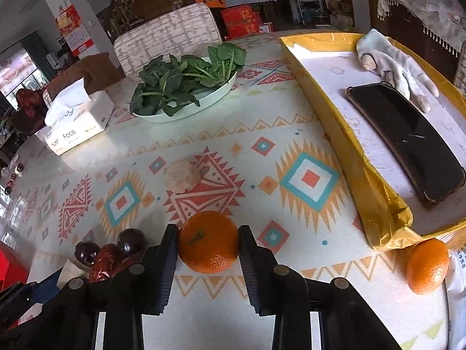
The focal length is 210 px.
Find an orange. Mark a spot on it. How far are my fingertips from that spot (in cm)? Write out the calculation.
Where the fingertips would meet: at (207, 233), depth ≈ 12.9 cm
Orange: at (208, 242), depth ≈ 10.0 cm
Ahead = object depth - fingertip depth = 10.0 - 12.9 = -2.9 cm
Right of the fingertips ≈ 0.0 cm
Down from the fingertips ≈ -0.3 cm
Distance = sqrt(ahead^2 + right^2 + down^2) = sqrt((-2.9)^2 + 0.0^2 + (-0.3)^2) = 2.9 cm
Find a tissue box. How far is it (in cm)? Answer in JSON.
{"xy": [91, 120], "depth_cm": 30.5}
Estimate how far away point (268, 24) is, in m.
1.907
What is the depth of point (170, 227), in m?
0.111
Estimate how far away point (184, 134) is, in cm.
23.8
